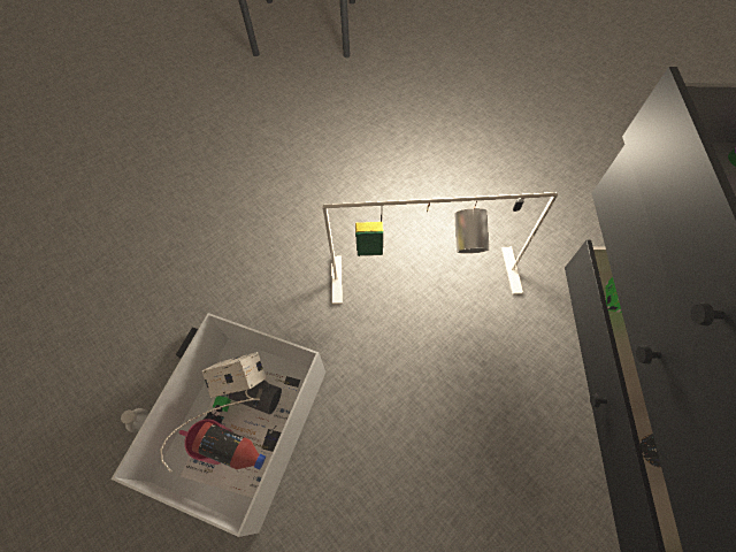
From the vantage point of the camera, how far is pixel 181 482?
1.054m

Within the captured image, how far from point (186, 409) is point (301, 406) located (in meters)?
0.323

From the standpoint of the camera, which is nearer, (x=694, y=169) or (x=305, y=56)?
(x=694, y=169)

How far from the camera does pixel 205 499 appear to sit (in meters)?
1.036

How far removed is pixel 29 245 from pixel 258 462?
107.6cm

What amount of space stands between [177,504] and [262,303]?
1.812ft

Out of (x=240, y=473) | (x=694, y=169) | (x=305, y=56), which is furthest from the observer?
(x=305, y=56)

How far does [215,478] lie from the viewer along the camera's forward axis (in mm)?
1057

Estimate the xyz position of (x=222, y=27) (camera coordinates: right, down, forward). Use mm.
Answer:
(-641, -1096, 1917)

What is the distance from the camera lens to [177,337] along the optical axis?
1.234 meters

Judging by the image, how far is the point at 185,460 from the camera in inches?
42.41

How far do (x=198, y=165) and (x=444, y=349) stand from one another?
3.476ft

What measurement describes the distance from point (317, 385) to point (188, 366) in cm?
32.4

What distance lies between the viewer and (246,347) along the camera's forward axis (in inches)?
47.76

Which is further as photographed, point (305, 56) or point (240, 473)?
point (305, 56)

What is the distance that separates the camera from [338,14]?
1.950 meters

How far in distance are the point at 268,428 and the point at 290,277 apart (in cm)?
43.7

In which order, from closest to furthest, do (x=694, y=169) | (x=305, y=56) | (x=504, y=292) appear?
(x=694, y=169) < (x=504, y=292) < (x=305, y=56)

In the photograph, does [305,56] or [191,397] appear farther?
[305,56]

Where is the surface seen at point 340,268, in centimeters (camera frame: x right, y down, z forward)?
(-8.2, -2.3, 132.0)

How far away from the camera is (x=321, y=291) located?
1.296 m

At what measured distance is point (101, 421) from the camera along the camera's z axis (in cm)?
112.7

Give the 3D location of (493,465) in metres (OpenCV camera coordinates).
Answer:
(0.308, 0.463, 1.066)
